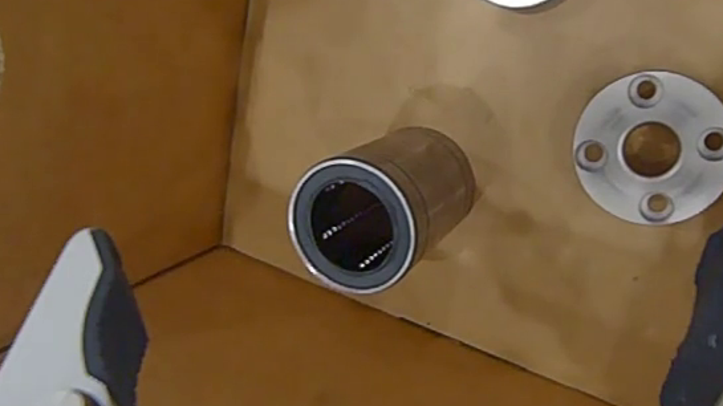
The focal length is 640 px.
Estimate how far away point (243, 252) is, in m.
0.340
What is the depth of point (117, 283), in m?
0.107
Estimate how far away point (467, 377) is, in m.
0.281
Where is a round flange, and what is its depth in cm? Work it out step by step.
Position in the image: (653, 138)
Edges: (656, 70), (656, 223)
Size in the image = 223 − 70 = 153 px
True size ≈ 5.5 cm
Distance = focal length × true size ÷ size in the image = 640 × 5.5 ÷ 153 = 23.0 cm
